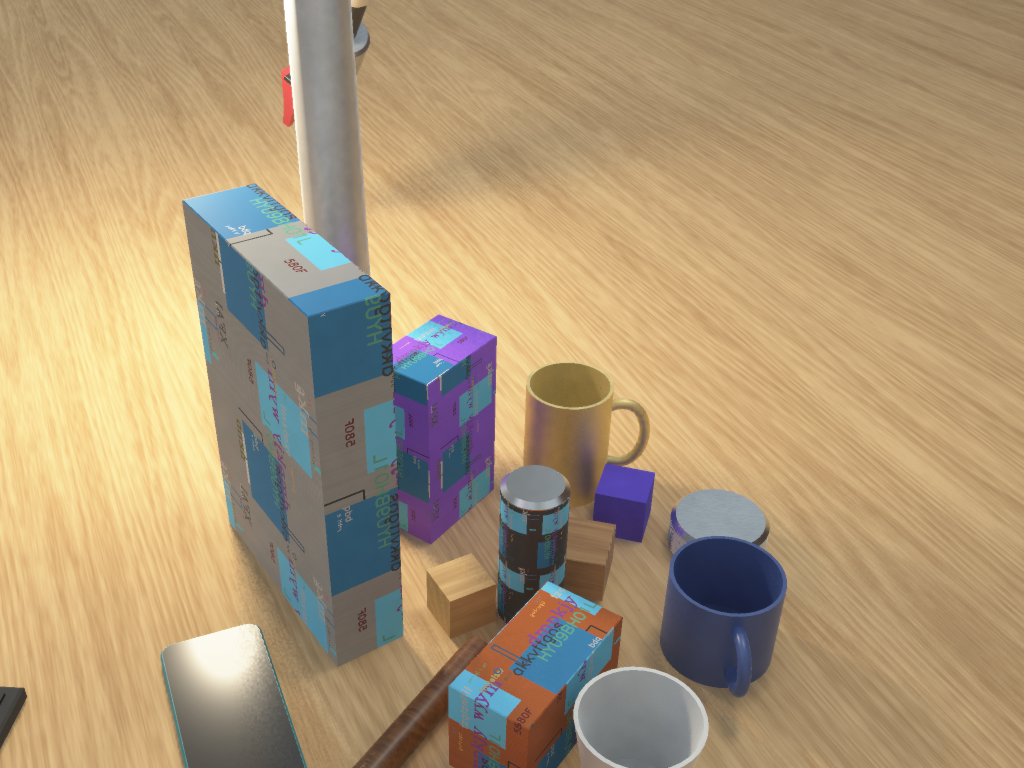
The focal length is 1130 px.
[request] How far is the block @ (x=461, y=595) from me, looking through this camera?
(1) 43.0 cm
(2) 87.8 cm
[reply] (2)
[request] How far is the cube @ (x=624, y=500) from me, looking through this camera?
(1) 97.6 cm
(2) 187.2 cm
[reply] (1)
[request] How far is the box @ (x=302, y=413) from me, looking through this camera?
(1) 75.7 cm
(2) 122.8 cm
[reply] (1)
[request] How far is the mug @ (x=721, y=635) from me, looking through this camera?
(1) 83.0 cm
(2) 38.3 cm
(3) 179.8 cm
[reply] (1)
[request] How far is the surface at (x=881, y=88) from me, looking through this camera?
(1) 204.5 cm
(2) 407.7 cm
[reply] (1)
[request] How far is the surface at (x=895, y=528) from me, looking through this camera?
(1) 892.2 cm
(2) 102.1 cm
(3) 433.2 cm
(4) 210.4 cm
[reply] (2)
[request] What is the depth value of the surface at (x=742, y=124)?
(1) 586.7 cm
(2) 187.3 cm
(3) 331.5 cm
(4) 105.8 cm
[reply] (2)
